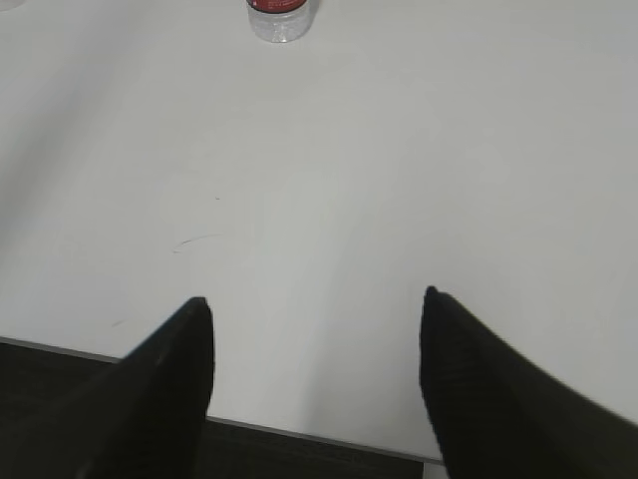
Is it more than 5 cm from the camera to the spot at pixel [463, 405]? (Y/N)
Y
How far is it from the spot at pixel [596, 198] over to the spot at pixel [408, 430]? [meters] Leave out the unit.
0.250
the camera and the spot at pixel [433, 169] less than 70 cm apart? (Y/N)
Y
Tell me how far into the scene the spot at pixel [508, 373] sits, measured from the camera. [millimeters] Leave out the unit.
82
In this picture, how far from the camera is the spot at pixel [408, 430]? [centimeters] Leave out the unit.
30.9
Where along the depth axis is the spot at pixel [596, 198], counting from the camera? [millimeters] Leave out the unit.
408
